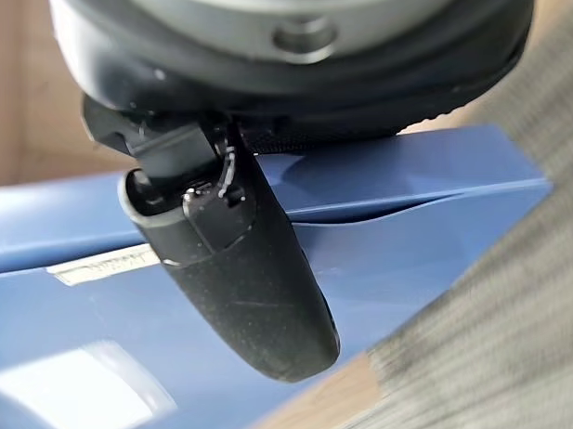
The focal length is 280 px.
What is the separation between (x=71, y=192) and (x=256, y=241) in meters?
0.06

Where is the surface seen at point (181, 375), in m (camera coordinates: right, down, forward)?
(-0.055, 0.085, 0.145)

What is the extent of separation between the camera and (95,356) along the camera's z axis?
0.12 metres

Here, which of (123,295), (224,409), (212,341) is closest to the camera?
(123,295)

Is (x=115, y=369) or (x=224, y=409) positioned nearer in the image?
(x=115, y=369)

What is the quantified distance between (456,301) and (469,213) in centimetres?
61.3

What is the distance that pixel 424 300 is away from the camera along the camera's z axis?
0.15 meters

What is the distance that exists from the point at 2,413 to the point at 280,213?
221 mm

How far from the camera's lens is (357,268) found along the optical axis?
11.6cm

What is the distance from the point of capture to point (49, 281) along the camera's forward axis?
0.09 meters

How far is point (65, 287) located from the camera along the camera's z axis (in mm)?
90

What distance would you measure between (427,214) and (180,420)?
0.20 meters

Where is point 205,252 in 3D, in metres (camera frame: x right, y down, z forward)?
(-0.017, 0.008, 0.060)

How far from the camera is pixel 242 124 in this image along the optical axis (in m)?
0.06

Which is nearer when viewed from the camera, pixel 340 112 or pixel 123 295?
pixel 340 112

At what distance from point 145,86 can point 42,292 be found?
83 millimetres

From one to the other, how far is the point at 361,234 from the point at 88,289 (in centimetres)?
9.5

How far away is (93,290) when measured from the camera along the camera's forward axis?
3.75 inches

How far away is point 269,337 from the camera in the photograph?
0.07m

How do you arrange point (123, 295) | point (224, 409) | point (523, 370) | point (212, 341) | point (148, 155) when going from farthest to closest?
1. point (523, 370)
2. point (224, 409)
3. point (212, 341)
4. point (123, 295)
5. point (148, 155)

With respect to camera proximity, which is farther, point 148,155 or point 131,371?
point 131,371

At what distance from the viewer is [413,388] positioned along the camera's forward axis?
674 millimetres

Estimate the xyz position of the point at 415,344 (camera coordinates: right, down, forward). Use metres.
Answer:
(0.312, 0.314, 0.672)
